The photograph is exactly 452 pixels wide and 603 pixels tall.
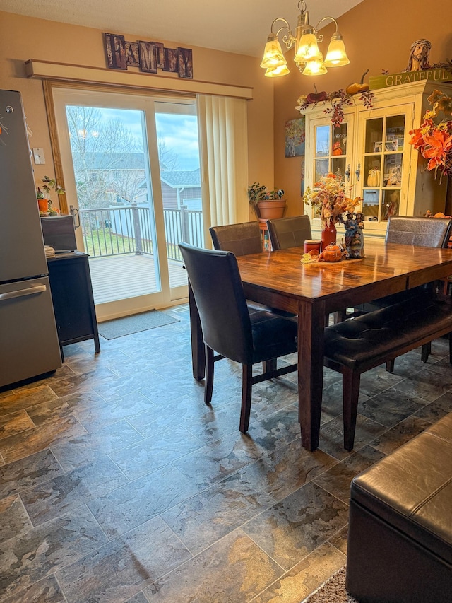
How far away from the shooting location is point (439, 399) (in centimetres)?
238

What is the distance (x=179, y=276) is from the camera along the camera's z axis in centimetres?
462

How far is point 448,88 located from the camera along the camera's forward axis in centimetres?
321

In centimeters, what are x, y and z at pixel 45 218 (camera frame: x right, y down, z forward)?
(-134, -62, 308)

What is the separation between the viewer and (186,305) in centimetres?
443

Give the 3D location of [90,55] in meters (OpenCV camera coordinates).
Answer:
(-1.11, -2.02, 3.41)

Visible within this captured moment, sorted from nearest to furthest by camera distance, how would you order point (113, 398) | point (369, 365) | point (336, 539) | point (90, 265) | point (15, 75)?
point (336, 539), point (369, 365), point (113, 398), point (15, 75), point (90, 265)

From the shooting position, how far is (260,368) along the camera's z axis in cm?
289

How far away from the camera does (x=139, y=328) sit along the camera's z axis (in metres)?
3.78

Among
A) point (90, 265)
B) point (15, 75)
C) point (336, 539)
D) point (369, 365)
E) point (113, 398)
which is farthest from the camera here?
point (90, 265)

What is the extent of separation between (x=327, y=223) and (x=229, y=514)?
1687 millimetres

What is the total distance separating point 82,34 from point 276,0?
5.42 feet

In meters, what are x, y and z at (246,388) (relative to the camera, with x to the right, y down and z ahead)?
(0.10, 0.43, 2.08)

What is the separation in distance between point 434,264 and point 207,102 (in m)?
2.92

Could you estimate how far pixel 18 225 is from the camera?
8.14 feet

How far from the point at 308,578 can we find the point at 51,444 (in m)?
1.40

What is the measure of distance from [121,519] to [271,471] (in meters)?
0.66

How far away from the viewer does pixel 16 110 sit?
2365mm

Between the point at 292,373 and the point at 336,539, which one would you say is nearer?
the point at 336,539

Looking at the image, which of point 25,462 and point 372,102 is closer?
point 25,462

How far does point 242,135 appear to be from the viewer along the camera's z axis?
4469 mm

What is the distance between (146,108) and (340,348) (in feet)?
10.1

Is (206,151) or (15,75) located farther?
(206,151)
